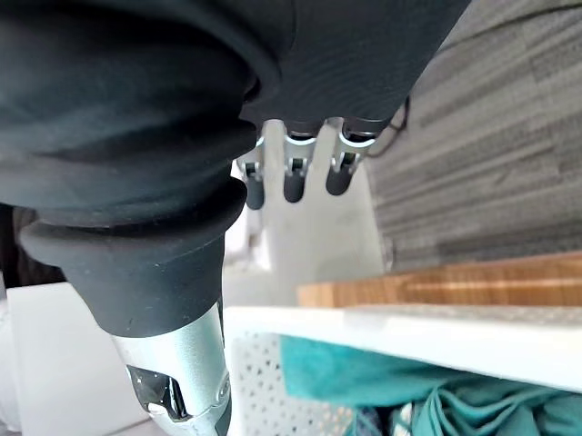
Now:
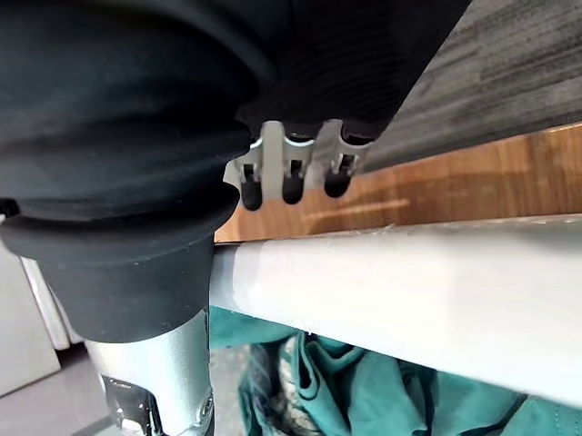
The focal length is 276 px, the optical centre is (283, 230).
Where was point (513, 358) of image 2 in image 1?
out of view
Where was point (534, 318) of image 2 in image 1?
out of view
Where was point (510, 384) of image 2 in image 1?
out of view
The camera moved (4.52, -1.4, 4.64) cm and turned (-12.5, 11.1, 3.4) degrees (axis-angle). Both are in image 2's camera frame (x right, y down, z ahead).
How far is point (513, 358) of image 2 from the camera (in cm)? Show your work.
Match in image 1: out of view, so can't triangulate
Depth by eye: about 4.6 cm
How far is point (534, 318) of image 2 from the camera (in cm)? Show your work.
Match in image 1: out of view, so can't triangulate
Depth by eye: about 4.4 cm
